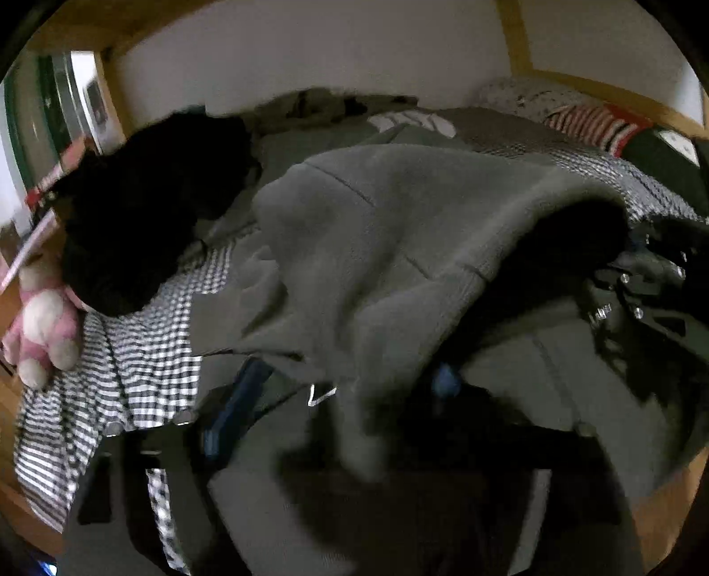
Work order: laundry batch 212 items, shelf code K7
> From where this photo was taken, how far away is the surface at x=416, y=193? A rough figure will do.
11 cm
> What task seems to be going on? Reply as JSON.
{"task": "handling or folding clothes"}
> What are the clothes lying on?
The clothes are lying on a bed with a checked sheet.
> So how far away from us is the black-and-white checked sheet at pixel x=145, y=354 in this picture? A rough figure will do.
25 cm
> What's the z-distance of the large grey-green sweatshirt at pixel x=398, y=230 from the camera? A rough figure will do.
11 cm
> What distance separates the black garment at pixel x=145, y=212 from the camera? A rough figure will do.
31 cm
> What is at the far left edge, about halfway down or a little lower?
A pink and white stuffed toy
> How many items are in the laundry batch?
212 items
